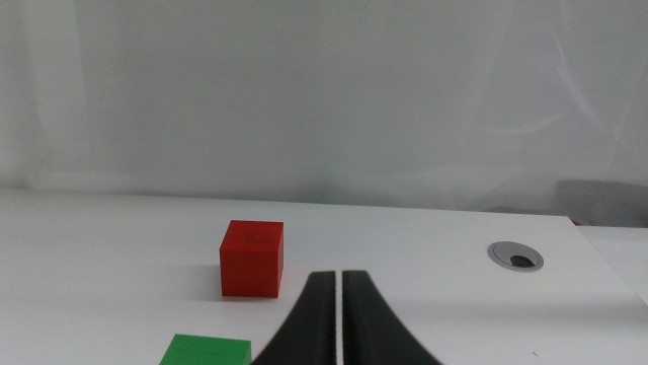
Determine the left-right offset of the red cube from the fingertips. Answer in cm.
left 6.8
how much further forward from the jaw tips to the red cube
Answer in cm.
25.8
